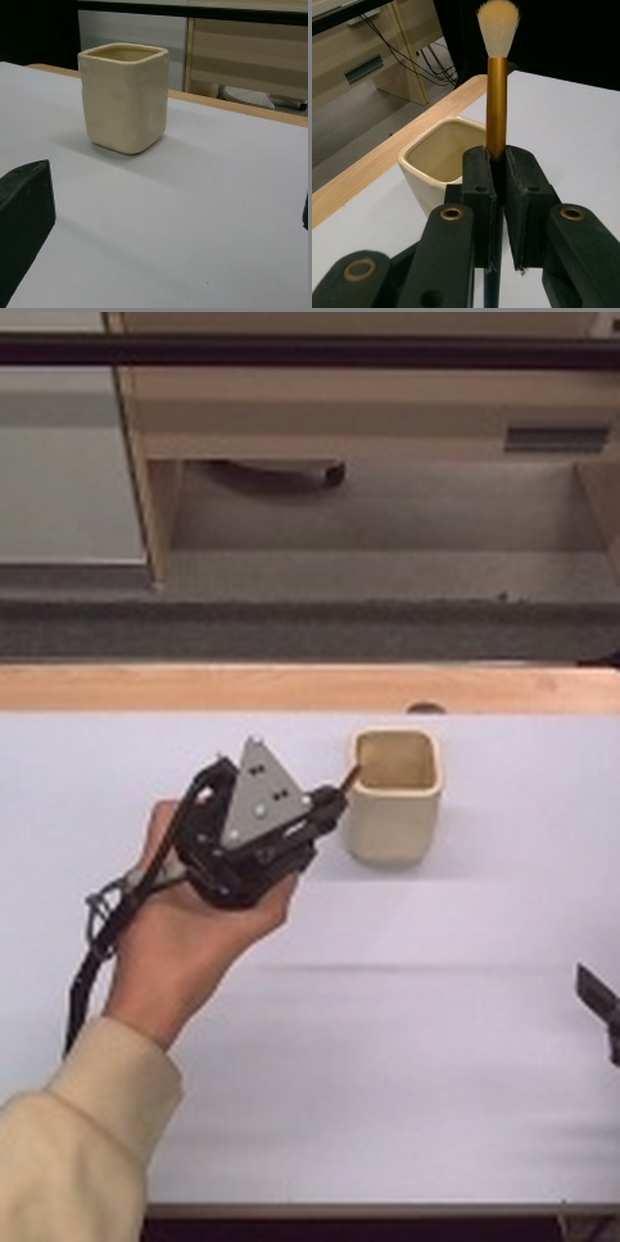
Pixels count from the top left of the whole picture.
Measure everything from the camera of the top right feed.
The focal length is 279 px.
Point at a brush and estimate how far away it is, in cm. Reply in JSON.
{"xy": [497, 84], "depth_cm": 10.0}
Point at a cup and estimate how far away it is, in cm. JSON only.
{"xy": [442, 157], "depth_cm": 30.3}
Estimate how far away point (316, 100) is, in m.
1.291
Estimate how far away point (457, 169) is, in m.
0.322
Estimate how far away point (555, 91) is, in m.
0.474
